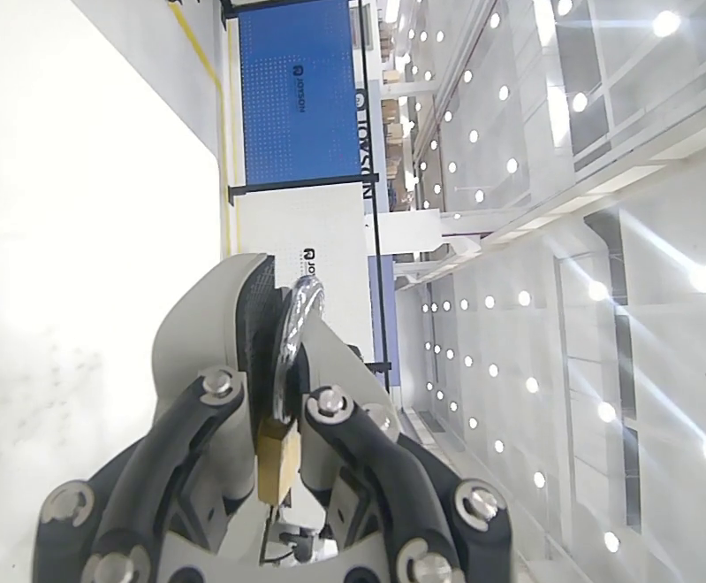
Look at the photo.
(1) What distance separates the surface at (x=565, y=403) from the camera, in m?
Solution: 6.02
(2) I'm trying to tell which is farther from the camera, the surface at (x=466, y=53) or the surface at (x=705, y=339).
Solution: surface at (x=466, y=53)
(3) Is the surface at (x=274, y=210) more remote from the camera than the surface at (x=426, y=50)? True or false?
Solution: false
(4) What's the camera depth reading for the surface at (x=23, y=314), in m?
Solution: 0.25
